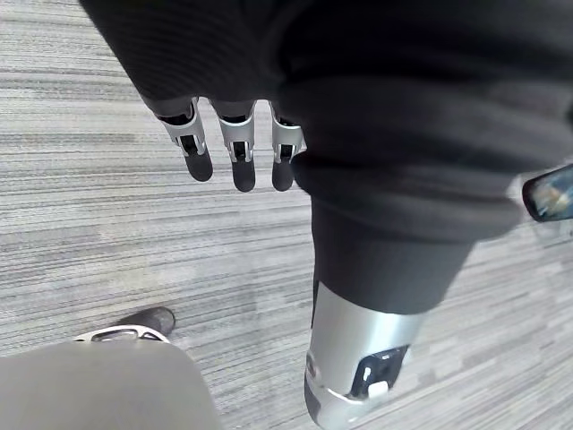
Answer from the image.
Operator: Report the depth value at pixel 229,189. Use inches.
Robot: 23.9 inches.
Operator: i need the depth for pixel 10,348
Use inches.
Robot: 17.3 inches.
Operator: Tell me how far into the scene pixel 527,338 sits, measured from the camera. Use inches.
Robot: 35.7 inches.
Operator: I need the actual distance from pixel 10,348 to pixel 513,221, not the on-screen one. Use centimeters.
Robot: 67.4 centimeters.
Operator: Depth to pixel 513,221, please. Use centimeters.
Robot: 6.4 centimeters.
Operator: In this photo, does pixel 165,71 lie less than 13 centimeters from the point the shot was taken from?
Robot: Yes.
